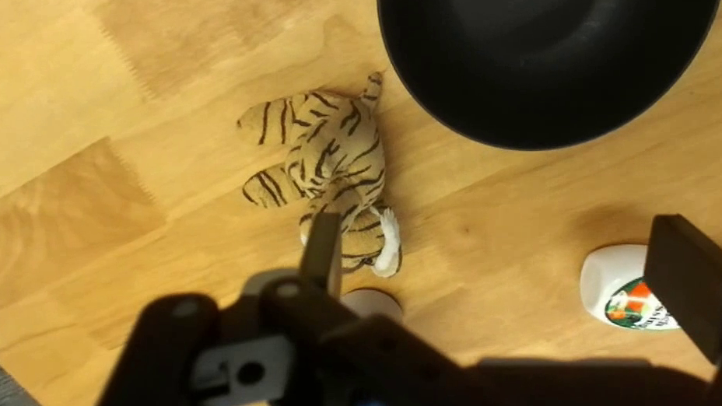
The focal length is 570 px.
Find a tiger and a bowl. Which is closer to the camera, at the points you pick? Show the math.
Tiger: pixel (337, 150), depth ≈ 31.7 cm
Bowl: pixel (547, 22), depth ≈ 35.4 cm
Comparison: 31.7 < 35.4
Answer: tiger
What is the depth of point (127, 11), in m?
0.369
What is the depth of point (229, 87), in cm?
38.7
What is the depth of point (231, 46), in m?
0.375
